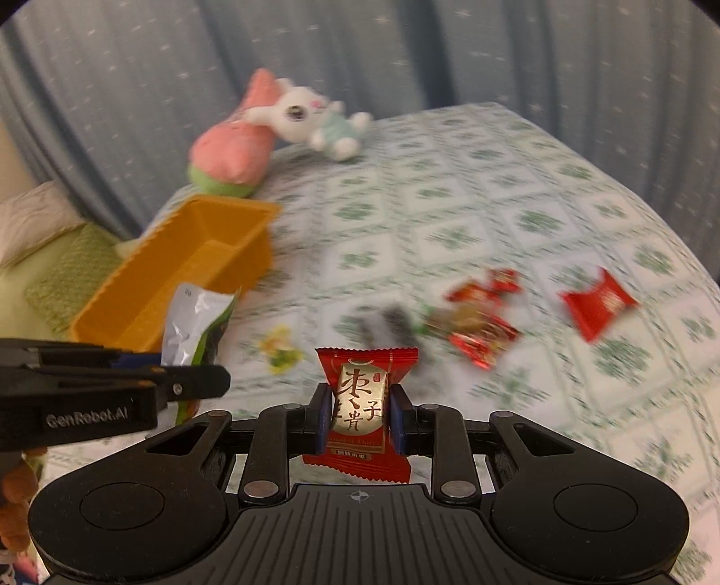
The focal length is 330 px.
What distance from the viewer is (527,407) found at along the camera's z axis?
0.666 ft

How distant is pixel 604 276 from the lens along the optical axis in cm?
22.1

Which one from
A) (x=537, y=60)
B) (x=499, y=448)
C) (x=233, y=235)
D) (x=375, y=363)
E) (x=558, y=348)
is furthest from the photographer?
(x=537, y=60)

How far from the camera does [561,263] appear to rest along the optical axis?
0.896 feet

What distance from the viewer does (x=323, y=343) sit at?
0.289 metres

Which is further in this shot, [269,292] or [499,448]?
[269,292]

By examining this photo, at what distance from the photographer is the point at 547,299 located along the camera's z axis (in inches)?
10.00

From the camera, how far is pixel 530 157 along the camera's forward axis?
39.7 centimetres

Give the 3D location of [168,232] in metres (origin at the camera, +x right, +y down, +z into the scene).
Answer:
(-0.269, -0.111, 0.412)

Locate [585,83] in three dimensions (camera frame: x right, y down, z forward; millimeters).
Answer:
(524, -529, 510)

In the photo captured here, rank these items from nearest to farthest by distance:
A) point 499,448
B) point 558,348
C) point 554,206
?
point 499,448 < point 558,348 < point 554,206

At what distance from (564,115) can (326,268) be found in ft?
2.408

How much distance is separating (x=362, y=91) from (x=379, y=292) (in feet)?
1.970

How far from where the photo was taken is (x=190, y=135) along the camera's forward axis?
2.639 feet

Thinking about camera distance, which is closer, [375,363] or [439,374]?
[375,363]

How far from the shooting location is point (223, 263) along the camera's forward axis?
29.7 cm

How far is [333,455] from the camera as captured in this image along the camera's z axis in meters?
0.127

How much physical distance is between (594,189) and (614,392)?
10.77 inches

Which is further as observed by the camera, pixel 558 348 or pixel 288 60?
pixel 288 60

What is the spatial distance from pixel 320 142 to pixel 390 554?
538 millimetres

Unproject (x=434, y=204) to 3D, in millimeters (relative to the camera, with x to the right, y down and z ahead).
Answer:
(88, -125, 374)

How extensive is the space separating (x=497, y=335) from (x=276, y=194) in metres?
0.417

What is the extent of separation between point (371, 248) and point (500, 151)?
10.64 inches
